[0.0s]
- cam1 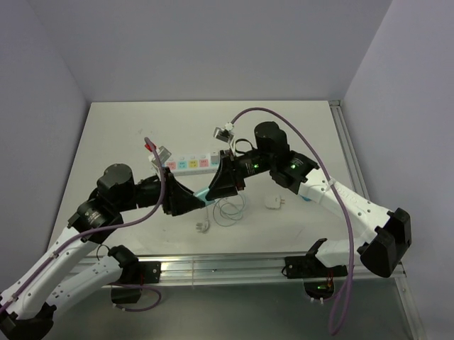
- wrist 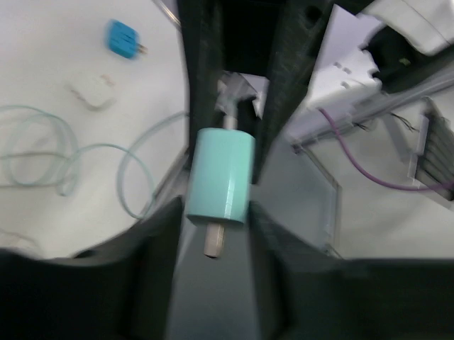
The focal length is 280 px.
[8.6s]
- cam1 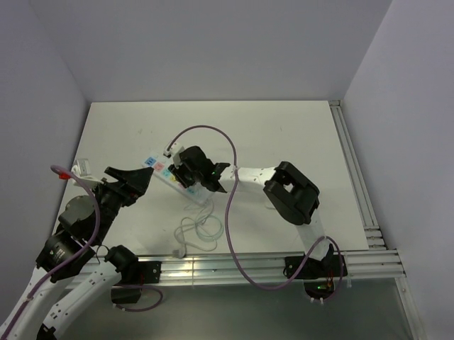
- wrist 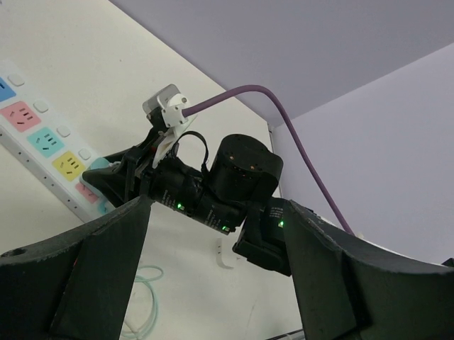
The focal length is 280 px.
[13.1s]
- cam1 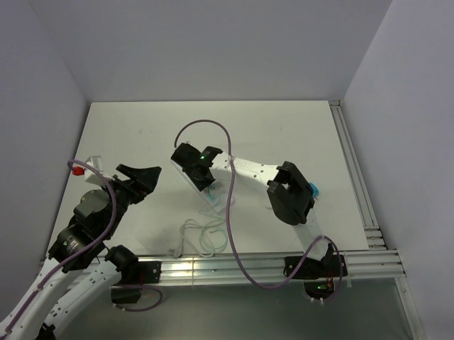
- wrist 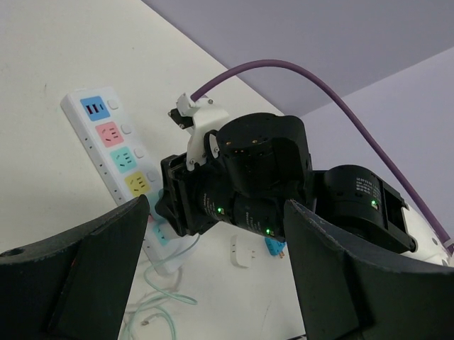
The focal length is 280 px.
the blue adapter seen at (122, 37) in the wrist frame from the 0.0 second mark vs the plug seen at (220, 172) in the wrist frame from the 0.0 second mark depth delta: 38.6 centimetres
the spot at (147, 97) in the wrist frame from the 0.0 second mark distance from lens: 53.2 centimetres
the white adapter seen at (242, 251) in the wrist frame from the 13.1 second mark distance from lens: 57.8 centimetres
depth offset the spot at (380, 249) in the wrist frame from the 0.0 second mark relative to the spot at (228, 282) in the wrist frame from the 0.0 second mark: 53.6 centimetres
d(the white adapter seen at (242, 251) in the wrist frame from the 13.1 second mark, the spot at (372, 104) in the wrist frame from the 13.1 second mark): 65.2 centimetres
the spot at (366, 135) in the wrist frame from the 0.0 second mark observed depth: 87.6 centimetres
